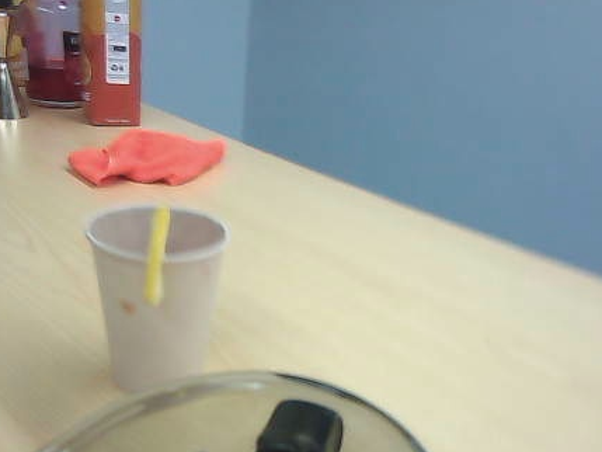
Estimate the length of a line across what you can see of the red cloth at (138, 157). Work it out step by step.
Physical size ≈ 17.1 cm
Edge pixels: (69, 157), (221, 157)
Apparent size = 221 - 69 = 152 px
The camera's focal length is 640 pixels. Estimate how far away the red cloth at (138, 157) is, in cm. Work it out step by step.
Distance = focal length · physical size / apparent size = 640 · 17.1 / 152 = 72.0 cm
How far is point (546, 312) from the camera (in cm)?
51.4
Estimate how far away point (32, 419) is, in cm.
33.6
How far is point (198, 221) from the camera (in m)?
0.366
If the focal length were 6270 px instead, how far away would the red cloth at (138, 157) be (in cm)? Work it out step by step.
Distance = focal length · physical size / apparent size = 6270 · 17.1 / 152 = 705.4 cm
